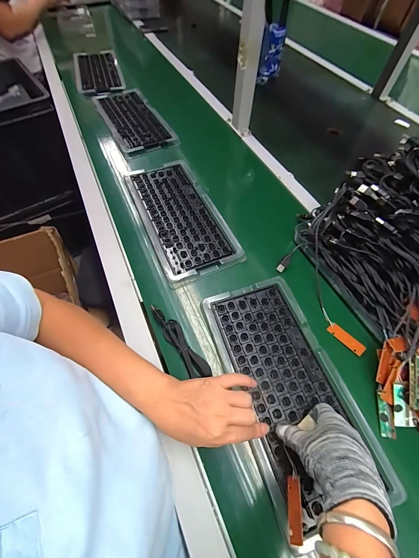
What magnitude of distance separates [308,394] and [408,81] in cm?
169.7

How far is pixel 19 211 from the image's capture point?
1.108 metres

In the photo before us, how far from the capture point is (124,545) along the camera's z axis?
0.207 meters

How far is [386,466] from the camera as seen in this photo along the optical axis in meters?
0.315

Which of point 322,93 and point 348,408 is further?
point 322,93

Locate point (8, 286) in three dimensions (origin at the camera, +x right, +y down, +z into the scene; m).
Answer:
(-0.234, 0.009, 0.295)

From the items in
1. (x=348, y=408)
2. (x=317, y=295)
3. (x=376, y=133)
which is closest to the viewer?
(x=348, y=408)

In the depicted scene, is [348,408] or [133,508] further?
[348,408]

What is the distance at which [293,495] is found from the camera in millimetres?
301

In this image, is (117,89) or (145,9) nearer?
(117,89)

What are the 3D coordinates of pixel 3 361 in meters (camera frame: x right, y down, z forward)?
(-0.170, 0.068, 0.209)

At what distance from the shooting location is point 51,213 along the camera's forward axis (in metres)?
1.171

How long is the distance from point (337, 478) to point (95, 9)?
231.2cm

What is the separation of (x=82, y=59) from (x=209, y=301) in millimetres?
1207

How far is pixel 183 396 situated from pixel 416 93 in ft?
5.576

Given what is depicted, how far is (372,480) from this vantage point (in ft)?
0.731

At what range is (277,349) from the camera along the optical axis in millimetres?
393

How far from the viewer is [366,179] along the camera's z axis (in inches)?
18.80

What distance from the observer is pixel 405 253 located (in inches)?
15.16

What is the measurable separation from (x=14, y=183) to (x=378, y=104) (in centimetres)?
142.1

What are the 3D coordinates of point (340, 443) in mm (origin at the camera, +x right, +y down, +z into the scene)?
(130, 163, 251)

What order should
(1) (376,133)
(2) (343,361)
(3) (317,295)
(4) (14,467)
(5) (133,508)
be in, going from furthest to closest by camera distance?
(1) (376,133) > (3) (317,295) > (2) (343,361) > (5) (133,508) > (4) (14,467)

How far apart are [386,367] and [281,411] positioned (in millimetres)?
169
